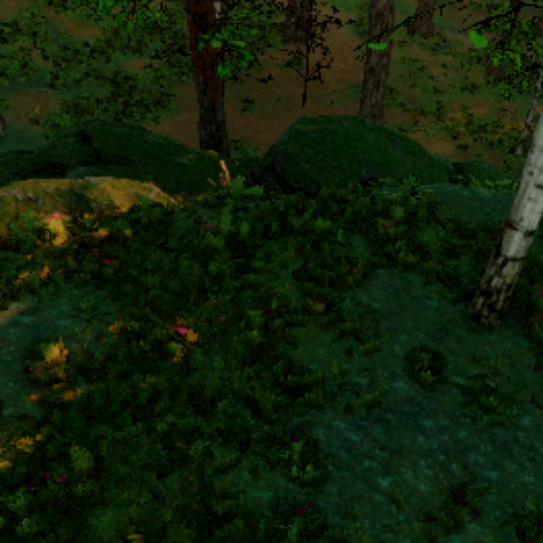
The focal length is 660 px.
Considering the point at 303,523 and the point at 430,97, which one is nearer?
the point at 303,523

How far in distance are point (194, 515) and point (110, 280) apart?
3386 mm

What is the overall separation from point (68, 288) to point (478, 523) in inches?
223

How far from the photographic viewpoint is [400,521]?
663 cm

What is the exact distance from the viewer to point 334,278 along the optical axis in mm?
8898

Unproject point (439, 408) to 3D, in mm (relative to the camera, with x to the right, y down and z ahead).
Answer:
(2031, 1645, 7681)

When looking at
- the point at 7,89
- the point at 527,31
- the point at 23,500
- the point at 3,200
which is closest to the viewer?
the point at 23,500

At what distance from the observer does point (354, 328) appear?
8.34 m

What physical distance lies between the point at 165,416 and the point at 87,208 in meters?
4.90

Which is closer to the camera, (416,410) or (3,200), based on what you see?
(416,410)

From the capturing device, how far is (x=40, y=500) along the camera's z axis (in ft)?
22.1

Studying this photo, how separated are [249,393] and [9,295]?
3260 millimetres

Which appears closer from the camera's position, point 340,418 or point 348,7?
point 340,418

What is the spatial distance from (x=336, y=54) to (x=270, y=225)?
24.6m

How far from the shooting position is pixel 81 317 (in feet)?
27.7

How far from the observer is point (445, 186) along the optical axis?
36.9ft

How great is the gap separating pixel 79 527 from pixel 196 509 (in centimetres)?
107

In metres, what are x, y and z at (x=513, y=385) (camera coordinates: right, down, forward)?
(3.06, 1.45, 7.93)

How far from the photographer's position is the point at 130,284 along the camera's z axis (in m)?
8.77

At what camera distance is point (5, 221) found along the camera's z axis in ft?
35.6

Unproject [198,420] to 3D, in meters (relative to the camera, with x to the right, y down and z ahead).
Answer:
(-0.74, 1.61, 7.33)

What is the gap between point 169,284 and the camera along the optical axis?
349 inches

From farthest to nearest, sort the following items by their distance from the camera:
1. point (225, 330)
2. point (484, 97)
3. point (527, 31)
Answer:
point (484, 97) → point (527, 31) → point (225, 330)
